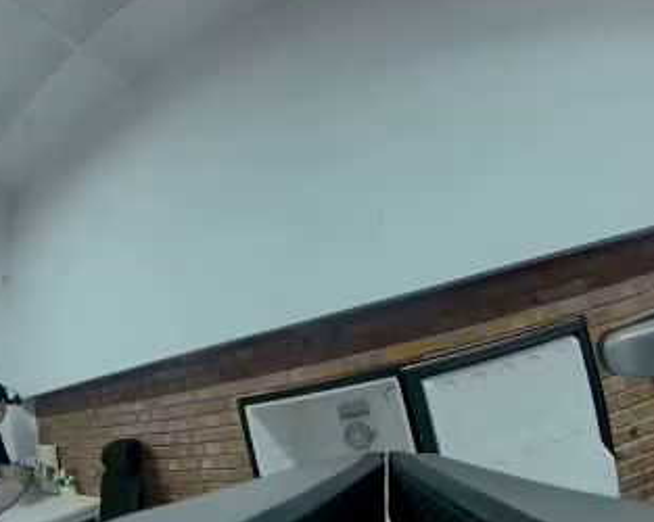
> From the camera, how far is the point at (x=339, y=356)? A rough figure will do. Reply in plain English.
Around 106 centimeters.
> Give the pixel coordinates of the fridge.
(x=335, y=426)
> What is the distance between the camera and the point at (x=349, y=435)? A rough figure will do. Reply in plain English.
Roughly 77 centimeters.
